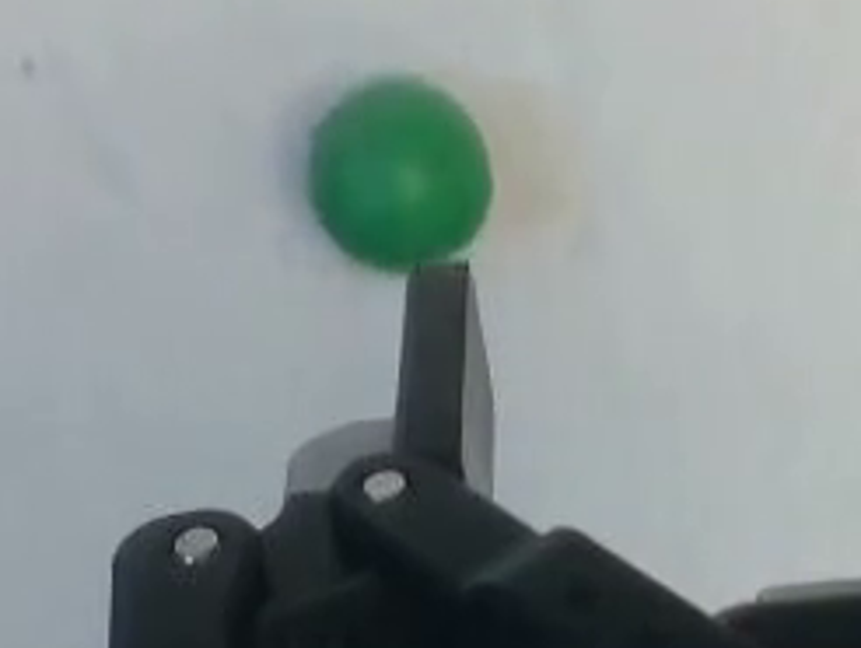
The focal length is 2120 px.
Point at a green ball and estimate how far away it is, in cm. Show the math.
Location: (397, 155)
Endpoints: (314, 197), (486, 148)
Span in the image = √((486 - 314)² + (197 - 148)²) = 179 px
Real span ≈ 4.2 cm
Depth = focal length × real span / span in the image = 2120 × 4.2 / 179 = 49.7 cm
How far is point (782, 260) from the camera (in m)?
0.539
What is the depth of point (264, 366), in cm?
55.9
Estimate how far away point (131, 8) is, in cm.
49.8
